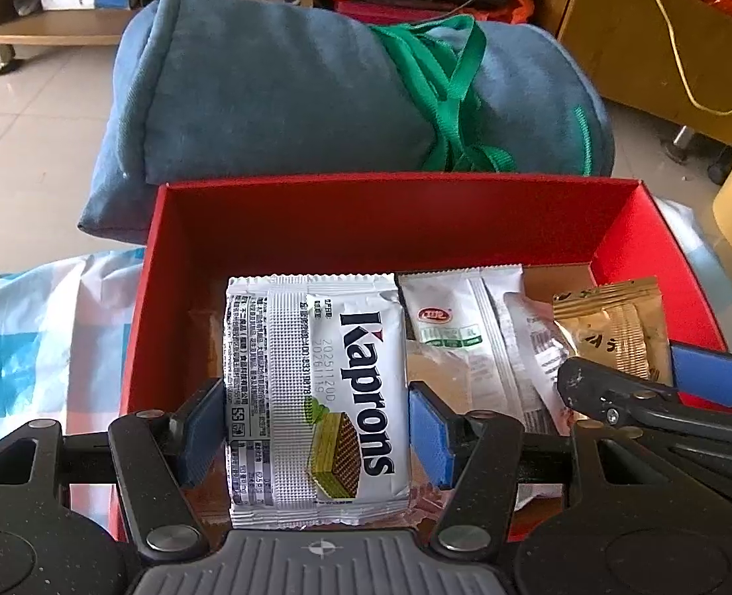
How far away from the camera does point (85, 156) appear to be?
685mm

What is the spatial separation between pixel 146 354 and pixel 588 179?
0.249 meters

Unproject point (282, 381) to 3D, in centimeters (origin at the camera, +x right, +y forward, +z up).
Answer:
(-2.4, 14.3, -2.5)

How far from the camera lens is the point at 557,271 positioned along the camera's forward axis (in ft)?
1.005

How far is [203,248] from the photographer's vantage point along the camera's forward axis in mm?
262

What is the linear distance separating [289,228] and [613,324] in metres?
0.169

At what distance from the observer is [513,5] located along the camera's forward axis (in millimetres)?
681

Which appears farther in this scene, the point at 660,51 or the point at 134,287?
the point at 660,51

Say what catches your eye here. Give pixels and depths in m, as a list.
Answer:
- gold snack packet (615, 328): 0.169 m
- red box (389, 222): 0.267 m

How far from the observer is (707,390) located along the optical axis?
0.149m

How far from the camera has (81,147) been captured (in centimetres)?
69.5

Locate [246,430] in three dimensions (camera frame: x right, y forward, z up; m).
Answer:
(-0.034, 0.138, -0.039)

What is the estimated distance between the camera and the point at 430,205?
26.1cm

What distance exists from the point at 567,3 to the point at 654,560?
0.796 meters

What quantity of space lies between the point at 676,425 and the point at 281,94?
246 millimetres

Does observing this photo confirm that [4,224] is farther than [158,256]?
Yes

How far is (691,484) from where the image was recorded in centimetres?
6.7

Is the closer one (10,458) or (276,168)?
(10,458)
